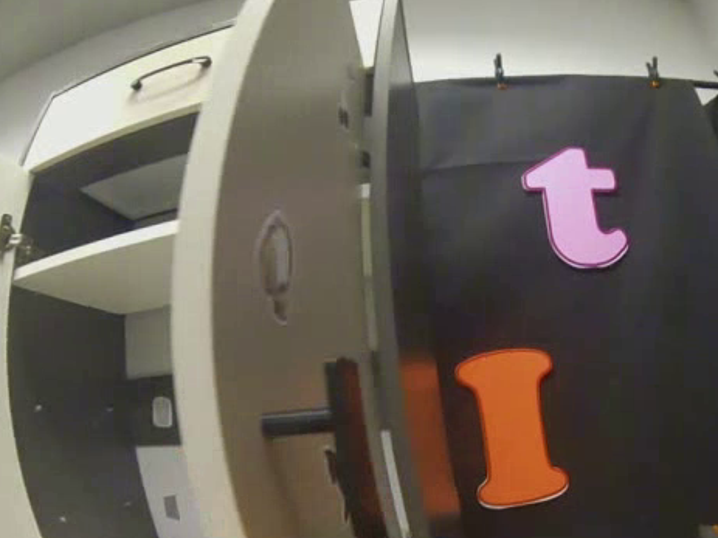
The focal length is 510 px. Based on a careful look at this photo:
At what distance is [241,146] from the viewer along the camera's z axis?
195mm

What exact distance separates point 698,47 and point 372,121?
6.036 feet

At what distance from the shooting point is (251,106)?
20.4cm

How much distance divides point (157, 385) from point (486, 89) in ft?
3.20

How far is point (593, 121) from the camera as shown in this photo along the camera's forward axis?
0.98 meters

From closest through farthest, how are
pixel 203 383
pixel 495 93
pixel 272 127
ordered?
pixel 203 383 < pixel 272 127 < pixel 495 93

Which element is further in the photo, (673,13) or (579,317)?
(673,13)

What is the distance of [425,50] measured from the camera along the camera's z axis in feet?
5.36

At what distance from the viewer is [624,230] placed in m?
0.87

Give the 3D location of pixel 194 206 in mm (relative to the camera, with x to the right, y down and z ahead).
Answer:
(-62, -26, 174)

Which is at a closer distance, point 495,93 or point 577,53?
point 495,93

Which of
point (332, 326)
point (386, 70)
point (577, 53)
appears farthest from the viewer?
point (577, 53)

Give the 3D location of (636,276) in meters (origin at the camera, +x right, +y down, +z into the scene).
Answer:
(0.517, 0.007, 0.826)

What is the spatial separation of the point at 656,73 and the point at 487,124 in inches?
19.26

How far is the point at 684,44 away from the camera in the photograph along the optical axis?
58.81 inches

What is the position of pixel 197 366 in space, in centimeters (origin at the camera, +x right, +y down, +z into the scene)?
(-5.5, 3.3, 15.6)

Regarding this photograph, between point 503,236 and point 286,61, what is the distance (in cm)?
74.1

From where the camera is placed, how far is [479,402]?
808 mm

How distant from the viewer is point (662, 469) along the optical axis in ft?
2.27

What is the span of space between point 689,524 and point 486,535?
1.284ft

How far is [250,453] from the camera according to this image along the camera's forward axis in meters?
0.16

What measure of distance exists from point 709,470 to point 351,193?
833mm

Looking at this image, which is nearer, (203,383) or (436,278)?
(203,383)
